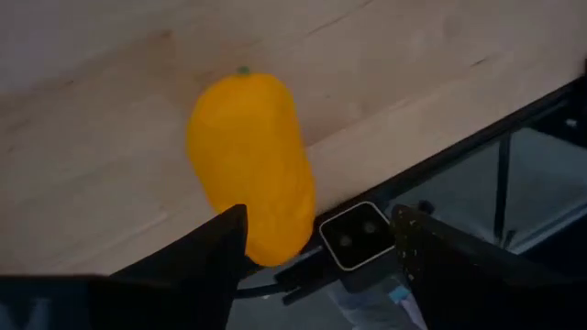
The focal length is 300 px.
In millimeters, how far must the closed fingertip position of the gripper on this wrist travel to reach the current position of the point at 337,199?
119

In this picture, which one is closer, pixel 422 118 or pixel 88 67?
pixel 88 67

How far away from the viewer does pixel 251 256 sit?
0.178 metres

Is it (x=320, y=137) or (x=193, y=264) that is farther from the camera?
(x=320, y=137)

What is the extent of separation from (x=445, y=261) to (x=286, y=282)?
5.89 inches

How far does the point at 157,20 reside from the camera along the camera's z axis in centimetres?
13.8

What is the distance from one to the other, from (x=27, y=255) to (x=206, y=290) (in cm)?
17.0

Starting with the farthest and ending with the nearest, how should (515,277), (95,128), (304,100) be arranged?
(304,100), (95,128), (515,277)

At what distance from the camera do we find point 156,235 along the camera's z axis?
19.0 cm

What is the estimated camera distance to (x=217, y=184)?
13.9cm

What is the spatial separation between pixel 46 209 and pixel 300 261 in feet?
0.504

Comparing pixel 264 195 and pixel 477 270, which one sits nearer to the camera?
pixel 477 270

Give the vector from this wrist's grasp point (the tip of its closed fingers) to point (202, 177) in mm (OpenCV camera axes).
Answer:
(-55, -14, 34)

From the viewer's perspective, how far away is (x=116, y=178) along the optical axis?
0.542ft

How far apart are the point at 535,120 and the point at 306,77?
21.8 centimetres

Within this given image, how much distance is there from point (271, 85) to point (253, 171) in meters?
0.039

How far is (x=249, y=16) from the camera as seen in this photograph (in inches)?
5.88

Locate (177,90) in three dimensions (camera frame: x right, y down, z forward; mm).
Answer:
(-61, -40, 154)

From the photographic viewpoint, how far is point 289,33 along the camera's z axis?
0.523 feet

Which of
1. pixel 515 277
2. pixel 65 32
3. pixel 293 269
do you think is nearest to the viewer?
pixel 515 277

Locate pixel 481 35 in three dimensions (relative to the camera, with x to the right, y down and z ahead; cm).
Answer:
(12.7, -9.0, 20.0)

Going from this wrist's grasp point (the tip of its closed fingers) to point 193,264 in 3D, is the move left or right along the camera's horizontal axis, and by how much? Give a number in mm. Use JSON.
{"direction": "left", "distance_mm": 32}

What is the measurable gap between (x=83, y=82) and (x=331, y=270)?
0.567ft

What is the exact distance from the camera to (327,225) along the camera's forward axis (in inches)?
8.23

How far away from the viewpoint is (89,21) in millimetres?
130

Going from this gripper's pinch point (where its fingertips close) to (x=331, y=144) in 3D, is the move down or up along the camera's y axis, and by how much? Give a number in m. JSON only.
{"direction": "up", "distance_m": 0.035}

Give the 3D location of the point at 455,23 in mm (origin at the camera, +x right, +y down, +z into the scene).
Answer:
(103, -93, 189)
